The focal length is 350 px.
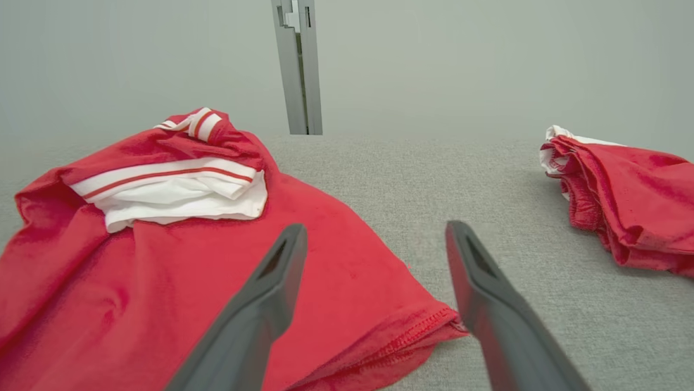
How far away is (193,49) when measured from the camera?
724 millimetres

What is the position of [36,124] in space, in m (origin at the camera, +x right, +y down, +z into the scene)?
(-0.756, -0.173, 0.854)

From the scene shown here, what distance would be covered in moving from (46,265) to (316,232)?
181 millimetres

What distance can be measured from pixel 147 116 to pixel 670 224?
0.92 metres

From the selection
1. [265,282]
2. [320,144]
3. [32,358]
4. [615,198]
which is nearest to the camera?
[265,282]

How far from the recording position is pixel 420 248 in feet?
0.88

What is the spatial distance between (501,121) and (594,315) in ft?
2.00

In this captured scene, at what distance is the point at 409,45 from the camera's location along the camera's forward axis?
0.69 m

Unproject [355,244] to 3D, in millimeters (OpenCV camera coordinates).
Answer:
(6, 36, 254)

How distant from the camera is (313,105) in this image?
0.77 metres

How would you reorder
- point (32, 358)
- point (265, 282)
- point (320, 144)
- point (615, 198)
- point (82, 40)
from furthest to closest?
point (82, 40) > point (320, 144) > point (615, 198) > point (32, 358) > point (265, 282)

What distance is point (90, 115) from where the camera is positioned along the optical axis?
0.83 metres

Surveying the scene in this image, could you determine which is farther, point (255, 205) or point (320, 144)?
point (320, 144)

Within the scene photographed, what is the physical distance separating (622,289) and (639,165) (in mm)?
119

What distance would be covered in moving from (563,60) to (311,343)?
74.4 cm

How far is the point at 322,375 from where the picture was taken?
6.72 inches

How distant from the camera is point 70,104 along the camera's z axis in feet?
2.67

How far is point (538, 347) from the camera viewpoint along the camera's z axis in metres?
0.06

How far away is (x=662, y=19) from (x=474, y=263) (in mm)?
848

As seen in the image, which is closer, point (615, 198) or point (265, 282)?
point (265, 282)

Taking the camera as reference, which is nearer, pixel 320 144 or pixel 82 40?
pixel 320 144

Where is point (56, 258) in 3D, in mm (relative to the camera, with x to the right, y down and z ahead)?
(-198, 43, 238)

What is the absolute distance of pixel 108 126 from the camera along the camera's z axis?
0.83 meters
